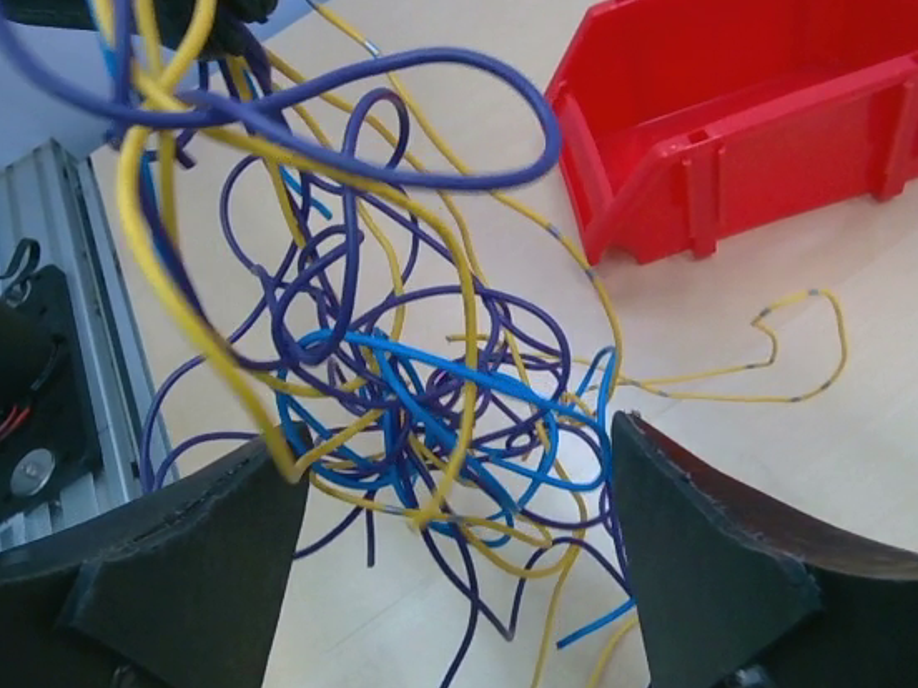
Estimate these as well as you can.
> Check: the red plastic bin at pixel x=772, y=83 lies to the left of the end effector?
no
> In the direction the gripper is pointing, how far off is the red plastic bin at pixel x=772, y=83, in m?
roughly 0.275 m
